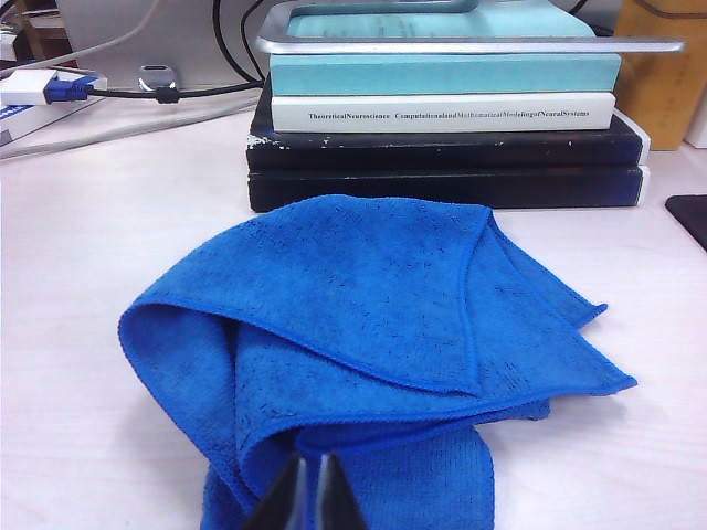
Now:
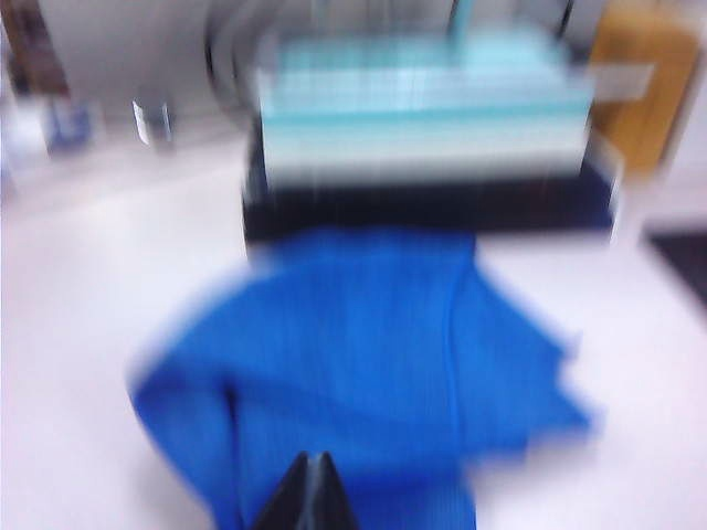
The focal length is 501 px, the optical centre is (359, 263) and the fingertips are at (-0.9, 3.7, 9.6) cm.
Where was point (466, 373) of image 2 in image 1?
[484, 331]
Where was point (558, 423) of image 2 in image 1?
[586, 385]
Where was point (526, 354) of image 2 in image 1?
[549, 317]
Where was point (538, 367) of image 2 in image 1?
[562, 329]
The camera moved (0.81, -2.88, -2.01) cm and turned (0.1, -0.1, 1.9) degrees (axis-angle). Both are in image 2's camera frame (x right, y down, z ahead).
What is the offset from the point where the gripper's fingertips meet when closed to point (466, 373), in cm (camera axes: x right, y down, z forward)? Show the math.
Match in image 1: (484, 331)
Lens distortion: small
With the camera's turn undone = (484, 331) rotated by (-0.1, 0.1, -1.9) degrees = (487, 328)
Disparity in y = 328 - 373 = -45 px
Pixels from centre = 328 - 263 = 65 px
Depth = (focal length * move down - pixels from centre * move ahead) / disparity = (501 * (-2.88) - 65 * (-2.01)) / (-45) = (-1442.88 - (-130.65)) / (-45) = -1312.23 / (-45) = 29.2 cm
Right of the camera = (x - centre x) * depth / focal length = (466 - 359) * 29.2 / 501 = 6.2 cm
Down from the camera = (y - centre y) * depth / focal length = (373 - 263) * 29.2 / 501 = 6.4 cm
From the fingertips = (right, down, depth) - fingertips = (6.2, 6.4, 29.2) - (-0.9, 3.7, 9.6) = (7.1, 2.7, 19.6) cm
Is that point where the fingertips would close? no
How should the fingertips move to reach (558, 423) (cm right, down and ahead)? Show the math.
Match in image 1: (586, 385)
Lens distortion: small
With the camera's turn undone = (586, 385) rotated by (-0.1, 0.1, -1.9) degrees = (591, 378)
Disparity in y = 378 - 423 = -45 px
Pixels from centre = 378 - 263 = 115 px
Depth = (focal length * move down - pixels from centre * move ahead) / disparity = (501 * (-2.88) - 115 * (-2.01)) / (-45) = (-1442.88 - (-231.15)) / (-45) = -1211.73 / (-45) = 26.9 cm
Right of the camera = (x - centre x) * depth / focal length = (558 - 359) * 26.9 / 501 = 10.7 cm
Down from the camera = (y - centre y) * depth / focal length = (423 - 263) * 26.9 / 501 = 8.6 cm
From the fingertips = (right, down, depth) - fingertips = (10.7, 8.6, 26.9) - (-0.9, 3.7, 9.6) = (11.6, 4.9, 17.3) cm
Is that point where the fingertips would close? no
